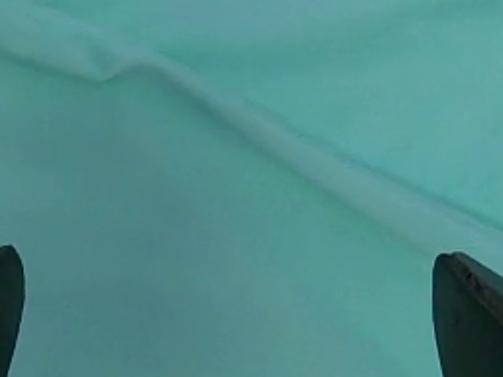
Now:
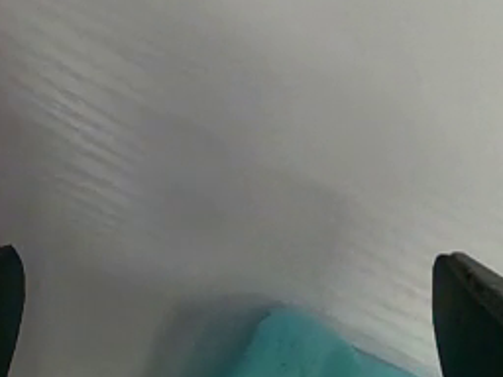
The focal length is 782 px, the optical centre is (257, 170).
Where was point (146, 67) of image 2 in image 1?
out of view
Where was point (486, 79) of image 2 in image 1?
out of view
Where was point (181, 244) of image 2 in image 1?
out of view
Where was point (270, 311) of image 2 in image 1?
out of view
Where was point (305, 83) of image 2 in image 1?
out of view
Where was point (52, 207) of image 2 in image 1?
out of view
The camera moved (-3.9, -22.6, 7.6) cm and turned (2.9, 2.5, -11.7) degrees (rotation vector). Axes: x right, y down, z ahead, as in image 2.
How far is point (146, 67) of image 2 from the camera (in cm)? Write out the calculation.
Match in image 1: out of view, so can't triangulate
Estimated depth ≈ 17.0 cm
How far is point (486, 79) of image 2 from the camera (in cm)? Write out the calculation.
Match in image 1: out of view, so can't triangulate
Estimated depth ≈ 20.3 cm
